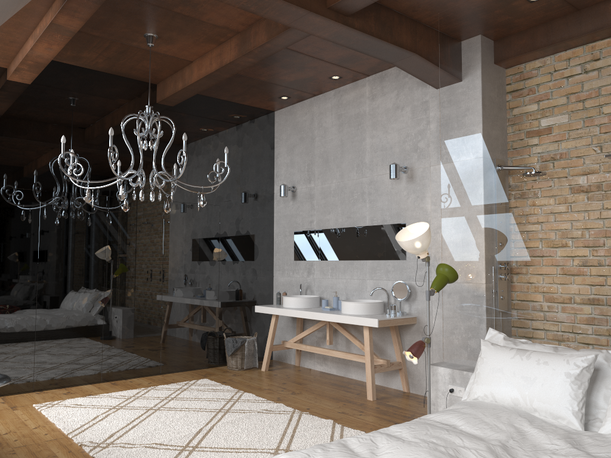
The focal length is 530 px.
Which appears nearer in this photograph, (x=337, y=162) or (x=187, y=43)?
(x=187, y=43)

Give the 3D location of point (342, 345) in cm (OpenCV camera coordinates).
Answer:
(42, 133, 603)

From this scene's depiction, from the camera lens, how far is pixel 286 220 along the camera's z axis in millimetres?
6956

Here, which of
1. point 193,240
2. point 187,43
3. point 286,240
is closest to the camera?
point 187,43

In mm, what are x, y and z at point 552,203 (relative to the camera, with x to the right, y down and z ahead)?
(1684, -173, 3602)

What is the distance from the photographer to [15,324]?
5.13 metres

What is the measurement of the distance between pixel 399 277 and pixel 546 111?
2.31 metres

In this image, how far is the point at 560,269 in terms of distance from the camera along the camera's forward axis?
354 cm

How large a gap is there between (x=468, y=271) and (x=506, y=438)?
1621 millimetres

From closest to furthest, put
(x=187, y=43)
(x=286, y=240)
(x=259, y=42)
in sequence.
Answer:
(x=259, y=42), (x=187, y=43), (x=286, y=240)

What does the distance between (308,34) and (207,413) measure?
3257 mm

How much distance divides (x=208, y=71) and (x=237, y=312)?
3.01 meters

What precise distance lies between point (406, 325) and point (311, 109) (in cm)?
297

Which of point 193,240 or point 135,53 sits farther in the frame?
point 193,240

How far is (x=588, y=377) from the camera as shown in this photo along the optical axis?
291 cm

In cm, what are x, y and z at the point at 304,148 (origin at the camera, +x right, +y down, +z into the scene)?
(-2, -102, 673)

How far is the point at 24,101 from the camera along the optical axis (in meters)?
5.28

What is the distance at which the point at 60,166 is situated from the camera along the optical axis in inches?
170

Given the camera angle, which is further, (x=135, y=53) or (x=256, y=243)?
(x=256, y=243)

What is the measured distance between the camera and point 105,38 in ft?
16.2

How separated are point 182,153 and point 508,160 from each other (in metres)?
3.89

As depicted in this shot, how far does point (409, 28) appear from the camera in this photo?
4481 millimetres

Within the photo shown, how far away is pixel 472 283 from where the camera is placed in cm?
406
